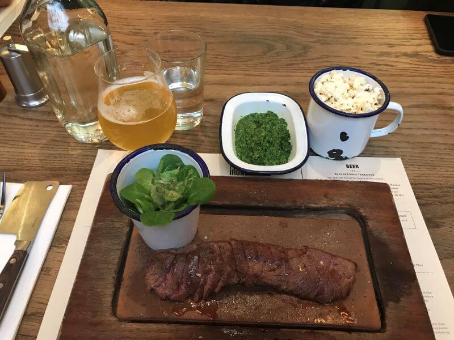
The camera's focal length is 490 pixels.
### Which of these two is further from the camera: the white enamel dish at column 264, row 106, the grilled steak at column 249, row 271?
It would be the white enamel dish.

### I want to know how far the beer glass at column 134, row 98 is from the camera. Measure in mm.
Close to 469 mm.

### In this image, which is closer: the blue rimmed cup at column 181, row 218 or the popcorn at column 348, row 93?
I'd say the blue rimmed cup.

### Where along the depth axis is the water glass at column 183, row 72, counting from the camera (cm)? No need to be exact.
The water glass at column 183, row 72 sits about 53 cm away.

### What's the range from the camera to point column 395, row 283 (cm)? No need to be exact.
It's about 42 cm away.

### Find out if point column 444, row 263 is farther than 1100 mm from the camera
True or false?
False.

